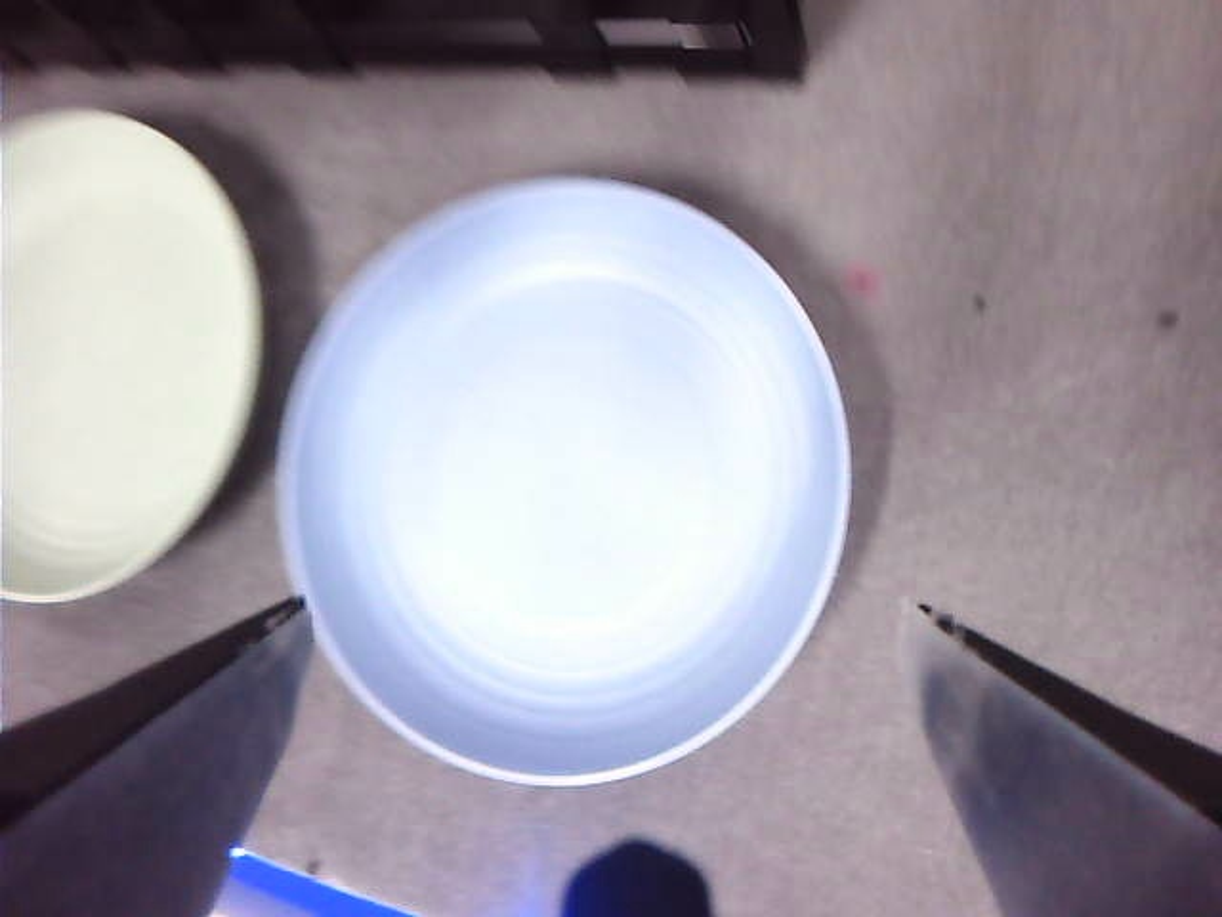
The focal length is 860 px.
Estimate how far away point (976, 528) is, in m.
0.27
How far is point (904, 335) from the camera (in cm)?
27.9
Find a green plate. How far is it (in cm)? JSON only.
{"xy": [104, 354], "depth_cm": 37.0}
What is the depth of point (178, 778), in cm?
9.4
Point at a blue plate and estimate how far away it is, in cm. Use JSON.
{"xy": [564, 480], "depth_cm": 30.9}
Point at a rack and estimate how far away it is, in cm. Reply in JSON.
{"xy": [476, 37], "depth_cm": 31.1}
